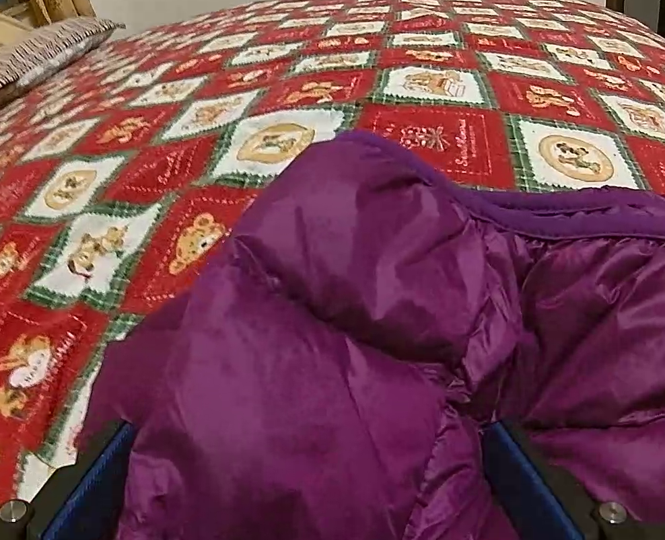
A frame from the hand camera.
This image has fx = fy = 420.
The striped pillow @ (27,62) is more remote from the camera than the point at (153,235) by 59.1 centimetres.
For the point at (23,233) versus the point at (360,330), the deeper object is the point at (23,233).
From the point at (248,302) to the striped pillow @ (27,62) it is 124.5 centimetres.
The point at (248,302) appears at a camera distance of 8.6 centimetres.
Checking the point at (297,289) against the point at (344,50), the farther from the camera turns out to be the point at (344,50).
